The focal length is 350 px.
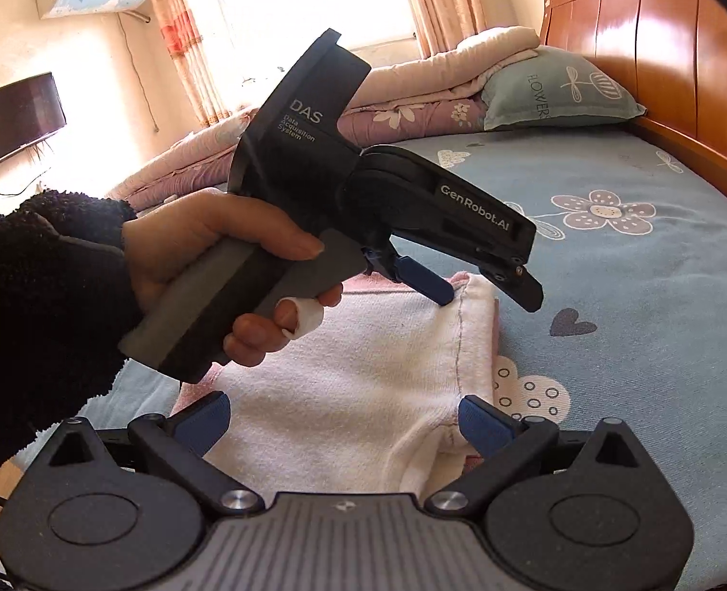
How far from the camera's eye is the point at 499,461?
67 millimetres

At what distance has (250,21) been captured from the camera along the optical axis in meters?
2.086

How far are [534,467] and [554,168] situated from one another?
0.639 meters

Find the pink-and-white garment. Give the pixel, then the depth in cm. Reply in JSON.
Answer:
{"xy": [358, 363], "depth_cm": 23.4}

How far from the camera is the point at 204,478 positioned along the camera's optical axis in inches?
2.35

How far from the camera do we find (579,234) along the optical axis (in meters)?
0.373

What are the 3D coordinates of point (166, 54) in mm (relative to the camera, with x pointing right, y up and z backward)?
(-1543, 1985, -2073)

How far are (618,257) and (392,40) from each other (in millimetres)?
2449

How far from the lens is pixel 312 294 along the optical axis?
0.574ft

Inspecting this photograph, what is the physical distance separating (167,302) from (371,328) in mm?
152

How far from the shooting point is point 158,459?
0.062 metres

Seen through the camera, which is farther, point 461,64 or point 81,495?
point 461,64

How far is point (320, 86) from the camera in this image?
0.444 ft

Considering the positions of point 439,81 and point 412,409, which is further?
point 439,81

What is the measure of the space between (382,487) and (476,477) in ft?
0.347

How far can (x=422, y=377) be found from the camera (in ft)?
0.688

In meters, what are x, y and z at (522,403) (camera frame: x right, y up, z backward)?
(0.112, -0.074, -0.224)

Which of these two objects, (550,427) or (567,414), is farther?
(567,414)
